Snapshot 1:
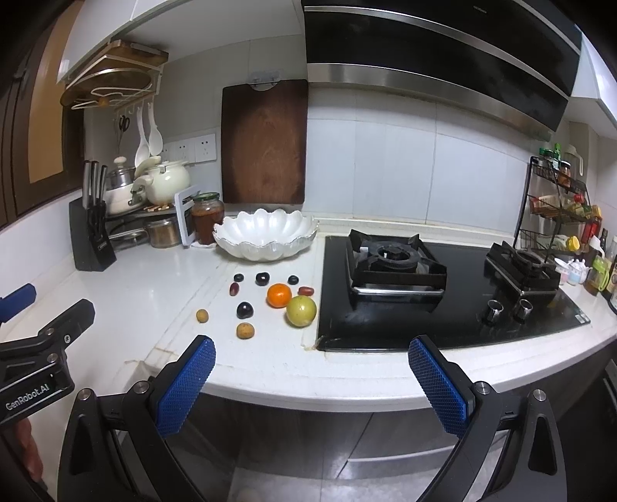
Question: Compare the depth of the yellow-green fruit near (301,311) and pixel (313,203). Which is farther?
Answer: Pixel (313,203) is farther.

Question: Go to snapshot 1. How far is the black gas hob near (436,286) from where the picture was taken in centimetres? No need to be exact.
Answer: That's 44 centimeters.

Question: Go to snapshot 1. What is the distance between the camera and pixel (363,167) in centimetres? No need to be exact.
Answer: The depth is 67 centimeters.

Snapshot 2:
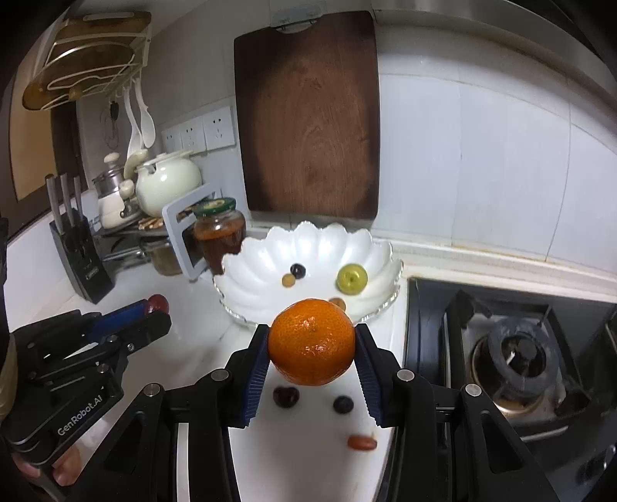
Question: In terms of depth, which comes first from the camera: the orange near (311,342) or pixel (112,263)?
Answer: The orange near (311,342) is nearer.

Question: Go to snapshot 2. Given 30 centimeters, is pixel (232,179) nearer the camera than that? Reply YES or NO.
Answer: NO.

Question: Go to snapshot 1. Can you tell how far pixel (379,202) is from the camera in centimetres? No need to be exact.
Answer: I'd say 72 centimeters.

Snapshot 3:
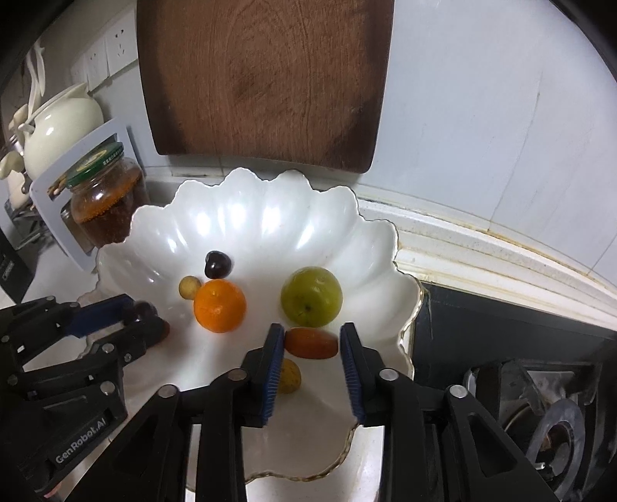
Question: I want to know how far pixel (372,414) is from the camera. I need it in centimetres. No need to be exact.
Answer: Roughly 7 centimeters.

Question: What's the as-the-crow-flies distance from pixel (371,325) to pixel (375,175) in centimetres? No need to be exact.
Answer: Estimated: 15 centimeters.

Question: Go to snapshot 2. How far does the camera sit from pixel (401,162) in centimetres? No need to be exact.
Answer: It's roughly 37 centimeters from the lens.

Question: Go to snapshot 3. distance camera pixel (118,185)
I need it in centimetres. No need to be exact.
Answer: Depth: 17 centimeters.

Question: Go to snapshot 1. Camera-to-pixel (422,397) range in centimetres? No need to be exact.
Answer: Roughly 25 centimeters.

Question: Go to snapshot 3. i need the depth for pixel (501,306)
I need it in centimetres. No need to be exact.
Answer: That's 21 centimeters.

